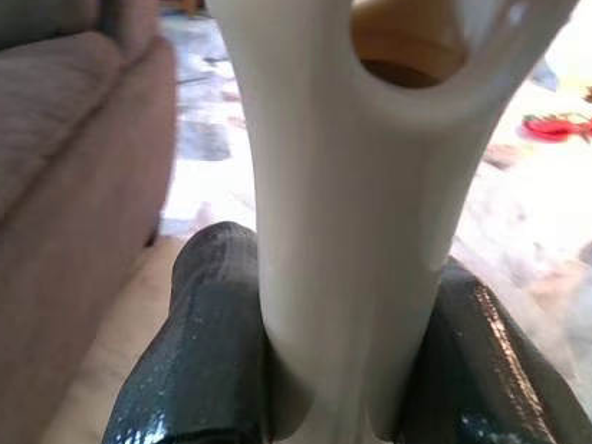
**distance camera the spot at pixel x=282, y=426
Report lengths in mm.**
about 79 millimetres

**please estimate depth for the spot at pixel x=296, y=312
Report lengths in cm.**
about 6.4 centimetres

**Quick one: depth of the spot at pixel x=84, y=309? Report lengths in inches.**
about 32.7 inches

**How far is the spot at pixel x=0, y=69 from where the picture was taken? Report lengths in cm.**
about 75.8 centimetres

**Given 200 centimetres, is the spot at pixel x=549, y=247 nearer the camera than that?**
yes

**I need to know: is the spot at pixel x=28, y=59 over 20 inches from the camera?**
yes

